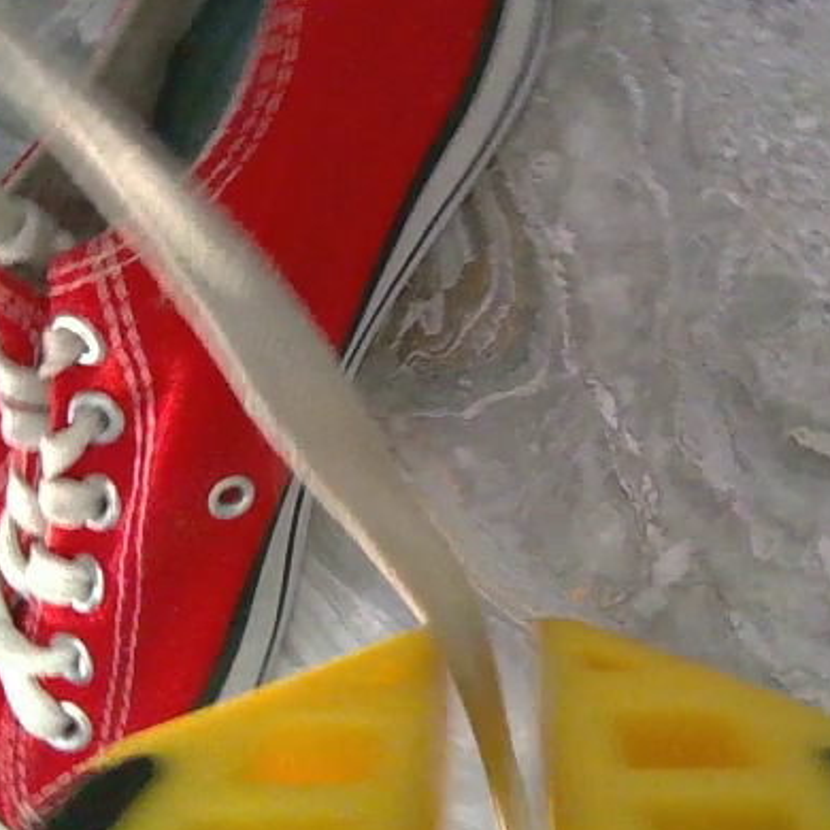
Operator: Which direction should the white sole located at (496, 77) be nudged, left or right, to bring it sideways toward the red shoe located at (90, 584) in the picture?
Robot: Left
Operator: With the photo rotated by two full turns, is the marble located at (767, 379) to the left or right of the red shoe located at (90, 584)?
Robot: Right
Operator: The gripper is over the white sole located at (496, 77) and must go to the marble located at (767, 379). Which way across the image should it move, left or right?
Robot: Right
